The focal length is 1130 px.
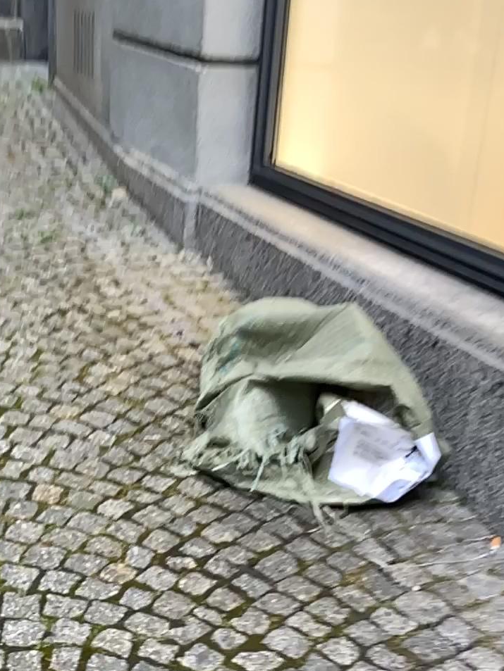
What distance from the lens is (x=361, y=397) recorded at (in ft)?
6.18

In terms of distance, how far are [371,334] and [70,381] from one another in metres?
0.61

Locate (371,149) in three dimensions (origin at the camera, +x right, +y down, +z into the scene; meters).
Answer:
(0.33, -0.51, 3.19)

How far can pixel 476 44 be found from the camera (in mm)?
3166

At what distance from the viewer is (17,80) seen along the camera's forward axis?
4.78 m

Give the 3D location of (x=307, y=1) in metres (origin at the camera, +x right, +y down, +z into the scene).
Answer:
(0.14, -0.85, 2.96)

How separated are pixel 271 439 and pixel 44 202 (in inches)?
62.9

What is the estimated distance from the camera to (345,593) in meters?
1.60

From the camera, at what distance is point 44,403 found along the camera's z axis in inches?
81.9

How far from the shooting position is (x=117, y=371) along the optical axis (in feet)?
7.34

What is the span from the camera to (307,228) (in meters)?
2.44

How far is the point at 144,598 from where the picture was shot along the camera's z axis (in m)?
1.55

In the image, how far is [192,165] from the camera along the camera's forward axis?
3.14 metres

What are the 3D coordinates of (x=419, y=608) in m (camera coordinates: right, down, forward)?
(0.24, 0.39, 1.58)
